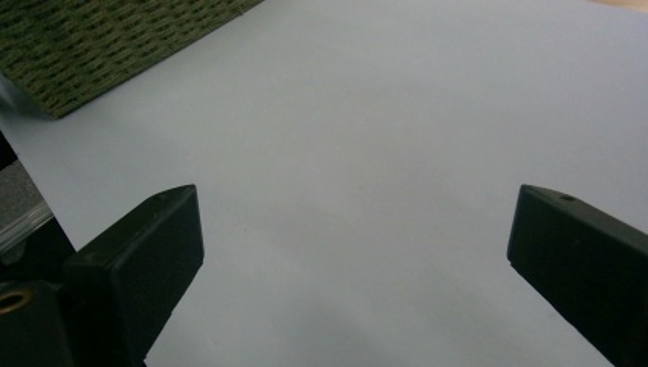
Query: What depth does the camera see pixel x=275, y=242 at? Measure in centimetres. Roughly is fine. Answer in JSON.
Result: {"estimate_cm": 23}
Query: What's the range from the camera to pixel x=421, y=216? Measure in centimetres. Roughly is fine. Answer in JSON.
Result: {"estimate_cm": 23}
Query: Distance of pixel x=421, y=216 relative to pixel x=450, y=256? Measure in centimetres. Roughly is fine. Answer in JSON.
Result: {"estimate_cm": 3}
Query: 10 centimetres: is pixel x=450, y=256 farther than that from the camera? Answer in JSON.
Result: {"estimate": true}
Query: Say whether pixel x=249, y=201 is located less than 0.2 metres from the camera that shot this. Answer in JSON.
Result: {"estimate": false}
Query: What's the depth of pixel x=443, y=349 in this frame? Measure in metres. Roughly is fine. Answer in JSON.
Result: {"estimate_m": 0.18}
